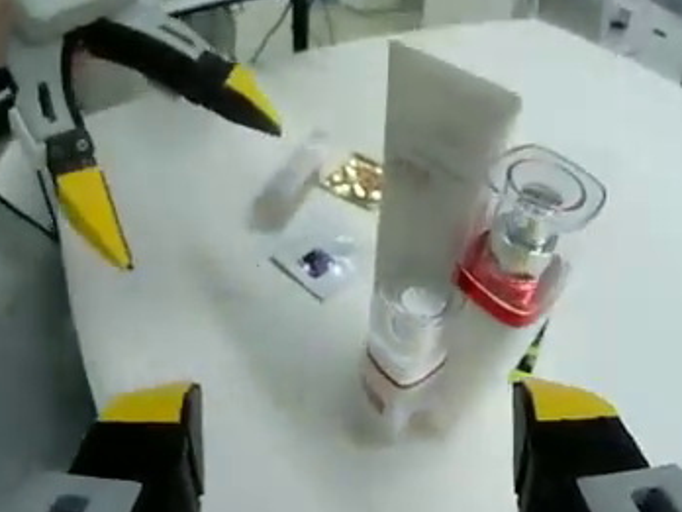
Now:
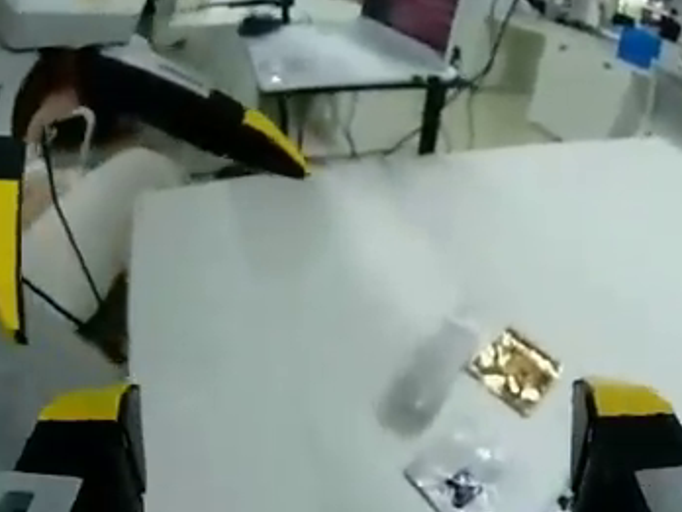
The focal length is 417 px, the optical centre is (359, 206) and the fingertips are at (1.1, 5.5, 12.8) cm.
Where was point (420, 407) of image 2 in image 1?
[278, 211]
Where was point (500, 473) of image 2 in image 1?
[350, 250]
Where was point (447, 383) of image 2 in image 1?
[301, 192]
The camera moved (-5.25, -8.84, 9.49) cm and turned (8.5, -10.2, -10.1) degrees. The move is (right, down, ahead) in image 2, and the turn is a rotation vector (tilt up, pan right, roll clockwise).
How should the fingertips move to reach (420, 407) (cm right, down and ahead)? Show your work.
Match in image 1: (278, 211)
Lens distortion: too large to triangulate
Depth by eye ≈ 24.1 cm
Right of the camera ≈ 3.9 cm
Down from the camera ≈ 12.8 cm
Offset = (right, down, depth) - fingertips = (3.9, 12.8, 24.1) - (1.1, 5.5, 12.8) = (2.8, 7.3, 11.3) cm
Between the fingers? no
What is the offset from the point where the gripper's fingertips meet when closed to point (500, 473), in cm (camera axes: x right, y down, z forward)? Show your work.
Match in image 1: (350, 250)
Lens distortion: too large to triangulate
Depth by eye ≈ 21.9 cm
Right of the camera ≈ 9.2 cm
Down from the camera ≈ 17.4 cm
Offset = (right, down, depth) - fingertips = (9.2, 17.4, 21.9) - (1.1, 5.5, 12.8) = (8.1, 11.9, 9.1) cm
Between the fingers? no
